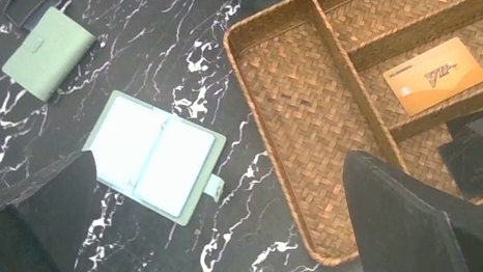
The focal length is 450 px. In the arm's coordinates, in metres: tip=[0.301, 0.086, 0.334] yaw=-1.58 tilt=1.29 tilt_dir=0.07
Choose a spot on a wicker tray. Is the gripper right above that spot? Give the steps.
Wicker tray: pixel (272, 87)
Going straight down, the gripper lands at: (300, 239)
Offset right in the picture: about -0.024 m
Offset up in the picture: about 0.169 m
Picture right, in the arm's axes = (cos(yaw), sin(yaw)) = (cos(-1.58), sin(-1.58)) = (-0.009, -1.000)
Picture up, in the arm's axes = (-sin(yaw), cos(yaw)) = (1.000, -0.009)
Move = offset right * picture right + offset up * picture up = -0.024 * (-0.009, -1.000) + 0.169 * (1.000, -0.009) = (0.169, 0.022) m
New position = tip + move = (0.301, 0.086) + (0.169, 0.022) = (0.470, 0.108) m
Distance to move = sqrt(0.169^2 + 0.022^2) = 0.170 m
Lined up (within 0.02 m)? 0.170 >= 0.02, so no
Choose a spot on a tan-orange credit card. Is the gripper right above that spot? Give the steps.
Tan-orange credit card: pixel (435, 74)
Going straight down, the gripper lands at: (300, 239)
Offset right in the picture: about 0.144 m
Offset up in the picture: about 0.160 m
Picture right, in the arm's axes = (cos(yaw), sin(yaw)) = (cos(-1.58), sin(-1.58)) = (-0.009, -1.000)
Picture up, in the arm's axes = (-sin(yaw), cos(yaw)) = (1.000, -0.009)
Move = offset right * picture right + offset up * picture up = 0.144 * (-0.009, -1.000) + 0.160 * (1.000, -0.009) = (0.159, -0.145) m
New position = tip + move = (0.301, 0.086) + (0.159, -0.145) = (0.460, -0.059) m
Distance to move = sqrt(0.159^2 + (-0.145)^2) = 0.215 m
Lined up (within 0.02 m)? 0.215 >= 0.02, so no
